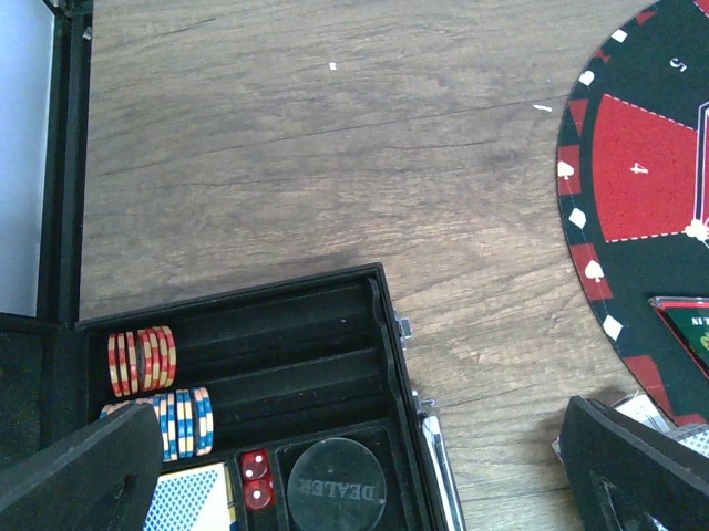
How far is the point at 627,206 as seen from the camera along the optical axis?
0.33 m

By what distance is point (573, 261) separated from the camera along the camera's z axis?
12.48 inches

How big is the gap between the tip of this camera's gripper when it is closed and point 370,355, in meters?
0.19

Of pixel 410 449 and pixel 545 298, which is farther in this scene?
pixel 545 298

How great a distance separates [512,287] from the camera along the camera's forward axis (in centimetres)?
31.4

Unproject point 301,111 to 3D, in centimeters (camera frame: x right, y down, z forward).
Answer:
(-4.8, -13.4, 36.5)

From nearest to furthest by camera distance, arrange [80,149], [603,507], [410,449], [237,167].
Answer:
1. [603,507]
2. [410,449]
3. [237,167]
4. [80,149]

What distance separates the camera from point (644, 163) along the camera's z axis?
33.9 centimetres

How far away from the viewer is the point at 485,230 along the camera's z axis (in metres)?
0.33

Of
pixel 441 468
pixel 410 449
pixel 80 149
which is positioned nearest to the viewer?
pixel 441 468

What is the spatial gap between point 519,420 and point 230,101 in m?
0.34

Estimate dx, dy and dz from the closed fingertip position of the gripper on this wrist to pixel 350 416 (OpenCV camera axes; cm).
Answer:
(-0.6, 6.1, 18.6)

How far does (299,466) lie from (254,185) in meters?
0.21

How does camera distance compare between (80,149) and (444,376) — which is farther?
(80,149)

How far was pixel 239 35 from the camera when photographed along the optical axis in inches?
15.43

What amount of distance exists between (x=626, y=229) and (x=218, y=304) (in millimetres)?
300

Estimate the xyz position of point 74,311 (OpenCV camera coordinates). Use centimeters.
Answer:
(-22.3, 3.3, 33.7)

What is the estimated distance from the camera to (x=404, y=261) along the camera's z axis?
0.32 meters

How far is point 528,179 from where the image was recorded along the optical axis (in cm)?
34.0

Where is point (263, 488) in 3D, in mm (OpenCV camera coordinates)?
(-58, 132, 258)

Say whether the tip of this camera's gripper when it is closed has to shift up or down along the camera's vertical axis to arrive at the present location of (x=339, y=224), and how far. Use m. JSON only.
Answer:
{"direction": "up", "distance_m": 0.069}

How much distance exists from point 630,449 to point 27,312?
42.4 centimetres

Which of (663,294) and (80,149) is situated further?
(80,149)

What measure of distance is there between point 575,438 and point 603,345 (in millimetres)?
245

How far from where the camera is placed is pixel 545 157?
0.35m

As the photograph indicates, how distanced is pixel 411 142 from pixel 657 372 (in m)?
0.24

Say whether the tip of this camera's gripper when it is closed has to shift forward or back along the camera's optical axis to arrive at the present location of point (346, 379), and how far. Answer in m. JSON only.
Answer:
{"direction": "forward", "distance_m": 0.192}
